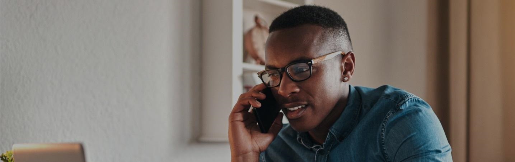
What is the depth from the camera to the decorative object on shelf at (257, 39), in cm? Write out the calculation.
Edge pixels: (255, 14), (250, 62)
Physical size across the view ≈ 23.2 cm
Apparent size = sqrt((255 - 250)^2 + (62 - 14)^2) = 48 px
Focal length ≈ 480 px
Depth = focal length * physical size / apparent size = 480 * 23.2 / 48 = 232.0 cm
